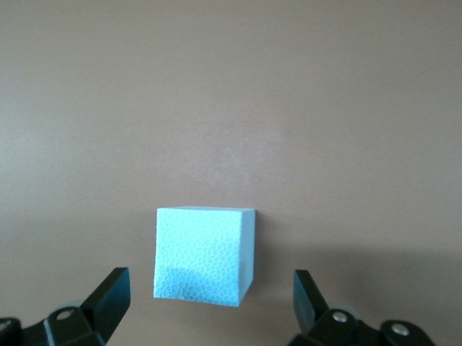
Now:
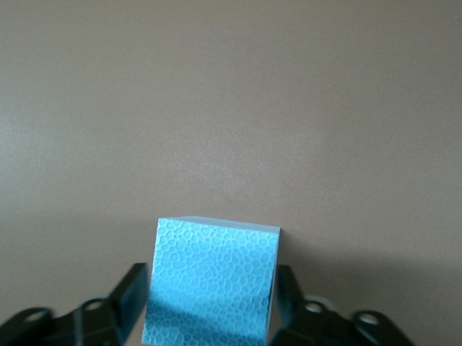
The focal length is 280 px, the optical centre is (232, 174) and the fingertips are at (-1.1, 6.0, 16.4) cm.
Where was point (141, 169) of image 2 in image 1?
[142, 169]
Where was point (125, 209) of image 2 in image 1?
[132, 201]
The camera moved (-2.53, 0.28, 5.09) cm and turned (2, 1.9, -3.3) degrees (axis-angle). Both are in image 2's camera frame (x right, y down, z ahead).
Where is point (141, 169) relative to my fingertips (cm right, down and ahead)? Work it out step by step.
In image 1: (142, 169)
Lens distortion: small
With the camera's turn undone = (142, 169) rotated by (-2, -1.9, 3.3) degrees = (132, 173)
Parallax in x = 132 − 141 = -9 px, too small to triangulate
Depth ≈ 21.3 cm
Right of the camera = (x − centre x) × depth / focal length = (141 − 232) × 21.3 / 280 = -6.9 cm
Down from the camera = (y − centre y) × depth / focal length = (169 − 174) × 21.3 / 280 = -0.4 cm
Offset = (right, down, depth) − fingertips = (-6.9, -0.4, 21.3) − (-1.1, 6.0, 16.4) = (-5.8, -6.4, 4.9) cm
Would the fingertips close on that exact spot? no
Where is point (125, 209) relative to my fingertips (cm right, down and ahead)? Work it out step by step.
In image 1: (132, 201)
Lens distortion: small
With the camera's turn undone = (132, 201) rotated by (-2, -1.9, 3.3) degrees = (119, 205)
Parallax in x = 119 − 125 = -6 px, too small to triangulate
Depth ≈ 21.1 cm
Right of the camera = (x − centre x) × depth / focal length = (125 − 232) × 21.1 / 280 = -8.1 cm
Down from the camera = (y − centre y) × depth / focal length = (209 − 174) × 21.1 / 280 = 2.6 cm
Offset = (right, down, depth) − fingertips = (-8.1, 2.6, 21.1) − (-1.1, 6.0, 16.4) = (-7.0, -3.4, 4.7) cm
Would the fingertips close on that exact spot? no
